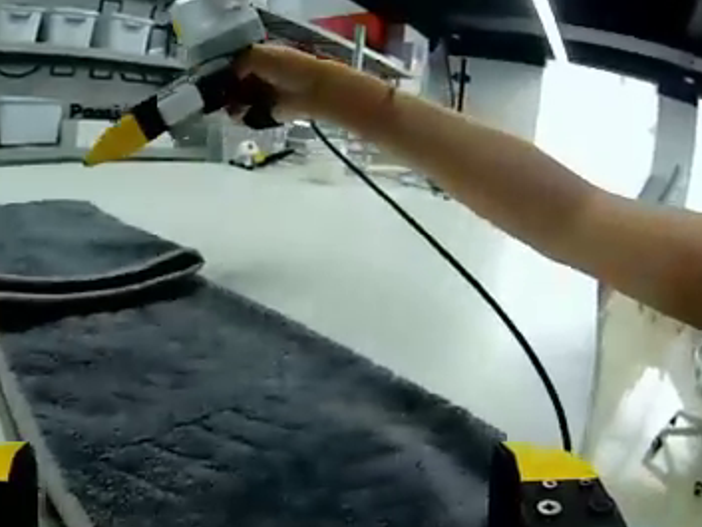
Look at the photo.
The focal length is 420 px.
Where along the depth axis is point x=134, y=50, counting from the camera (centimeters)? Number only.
196.3
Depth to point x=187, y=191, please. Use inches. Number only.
28.1
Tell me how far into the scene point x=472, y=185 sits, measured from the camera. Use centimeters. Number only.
32.1
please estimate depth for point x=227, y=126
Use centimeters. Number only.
243.4
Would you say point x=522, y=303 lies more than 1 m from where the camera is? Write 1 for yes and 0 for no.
0
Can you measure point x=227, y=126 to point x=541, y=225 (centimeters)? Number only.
244.7
